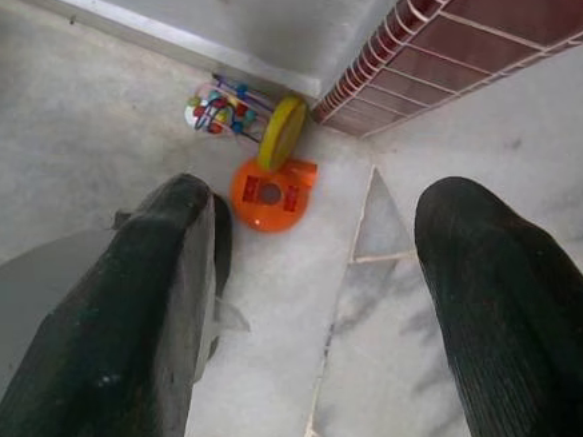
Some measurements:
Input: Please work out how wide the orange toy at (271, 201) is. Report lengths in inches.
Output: Just about 3.6 in.
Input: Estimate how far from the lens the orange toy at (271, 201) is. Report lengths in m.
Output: 0.627 m or so.
